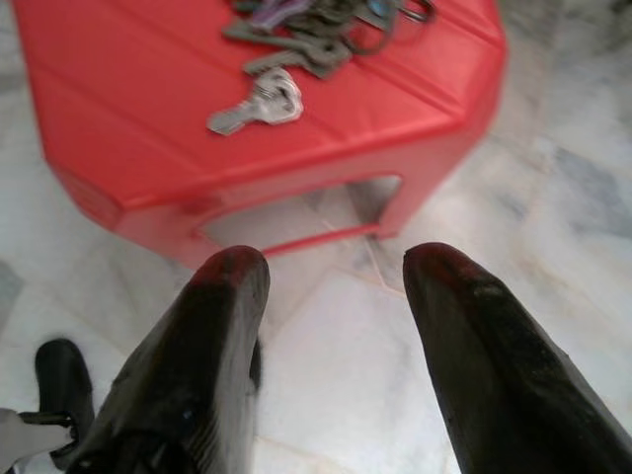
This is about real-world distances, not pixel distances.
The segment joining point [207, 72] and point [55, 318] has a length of 603mm.
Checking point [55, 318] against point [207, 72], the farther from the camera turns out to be point [55, 318].
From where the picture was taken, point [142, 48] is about 219mm away.
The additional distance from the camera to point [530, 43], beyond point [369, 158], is 542mm.
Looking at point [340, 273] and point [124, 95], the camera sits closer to point [124, 95].
